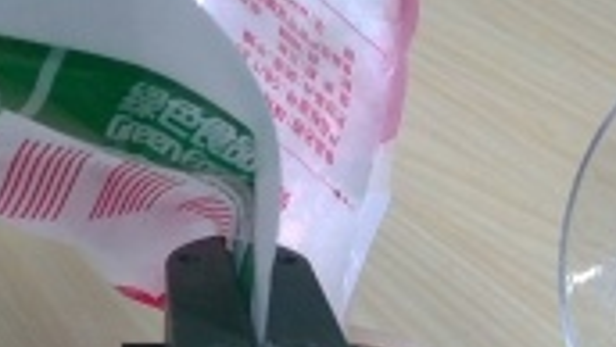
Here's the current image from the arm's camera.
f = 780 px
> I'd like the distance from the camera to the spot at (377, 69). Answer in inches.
About 6.3 in.
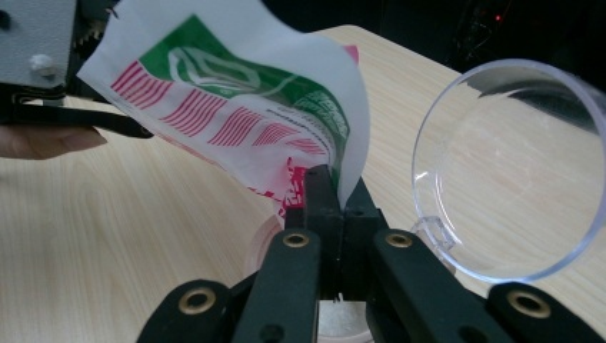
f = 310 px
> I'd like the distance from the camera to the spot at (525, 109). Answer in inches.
About 4.8 in.
